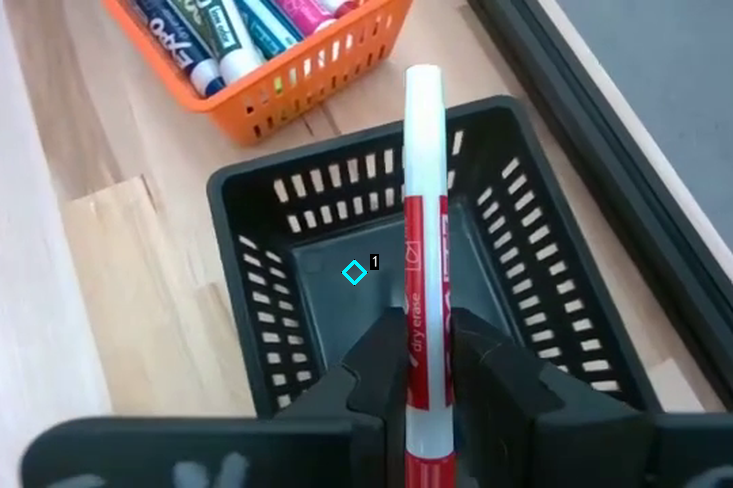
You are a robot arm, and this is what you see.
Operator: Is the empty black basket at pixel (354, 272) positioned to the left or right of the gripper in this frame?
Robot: Left.
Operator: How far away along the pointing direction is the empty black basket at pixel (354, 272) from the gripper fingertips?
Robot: 7.7 centimeters.
